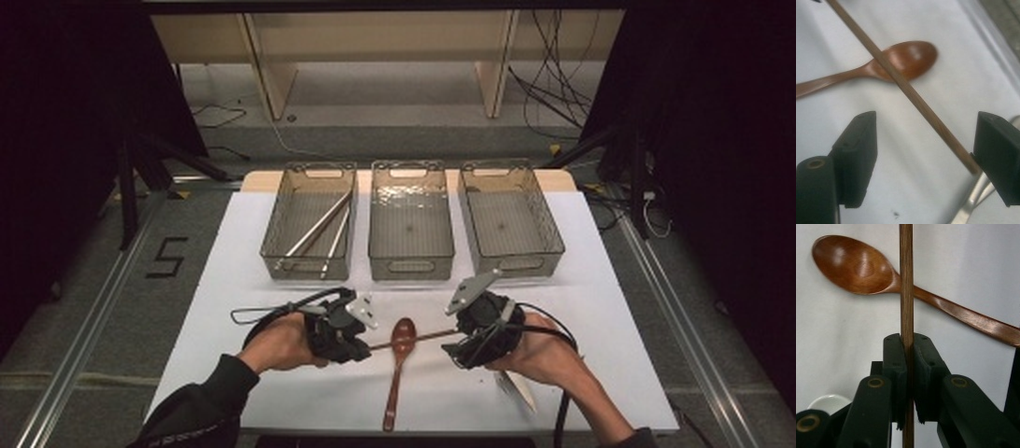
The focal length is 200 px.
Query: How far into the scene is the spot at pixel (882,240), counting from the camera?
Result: Roughly 17.3cm.
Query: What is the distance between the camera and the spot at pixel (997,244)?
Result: I'd estimate 18.5cm.
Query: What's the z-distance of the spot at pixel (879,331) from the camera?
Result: It's 16.4cm away.
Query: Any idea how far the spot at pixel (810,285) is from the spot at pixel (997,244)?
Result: Close to 16.5cm.
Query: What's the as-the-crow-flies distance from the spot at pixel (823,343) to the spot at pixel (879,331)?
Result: roughly 4.6cm
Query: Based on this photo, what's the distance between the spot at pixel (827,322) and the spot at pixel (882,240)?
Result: It's about 8.5cm.
